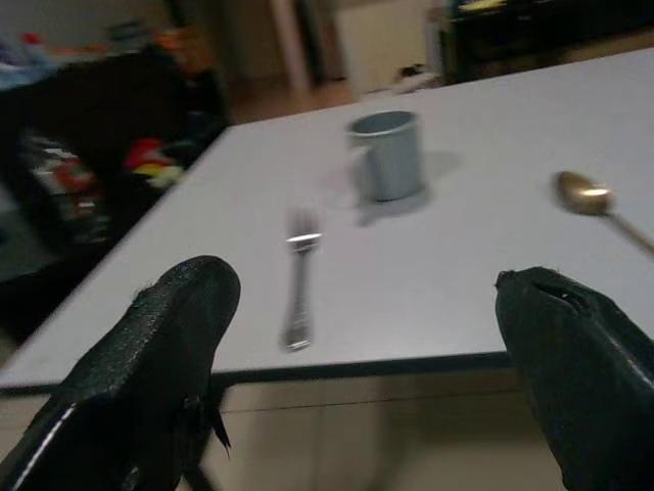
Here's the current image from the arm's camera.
- If you measured from the camera, how much farther would the point at column 393, row 220 be than the point at column 411, row 287? Use a full sentence.
- From the camera, the point at column 393, row 220 is more distant than the point at column 411, row 287 by 3.6 inches.
- Depth of the point at column 530, row 389 from the viewer? Use a full sentence.
- Relative to the camera, the point at column 530, row 389 sits at a depth of 3.4 inches.
- How far from the camera would you say the point at column 338, row 345 is? Use a full sentence.
- Along the camera's viewing axis, the point at column 338, row 345 is 12.3 inches out.
- Which of the point at column 640, row 214 and the point at column 594, row 383 is the camera farther from? Use a full sentence.
- Of the point at column 640, row 214 and the point at column 594, row 383, the more distant from the viewpoint is the point at column 640, row 214.
- the point at column 584, row 367 further than 4 inches from cam
(yes/no)
- no
- Taking depth into account, what's the distance between the point at column 338, row 345 and the point at column 584, row 367? Use a full sentence.
- The distance of the point at column 338, row 345 from the point at column 584, row 367 is about 9.9 inches.
- What distance separates the point at column 530, row 389 from the point at column 594, row 383? Use a full sentence.
- The distance of the point at column 530, row 389 from the point at column 594, row 383 is about 0.8 inches.
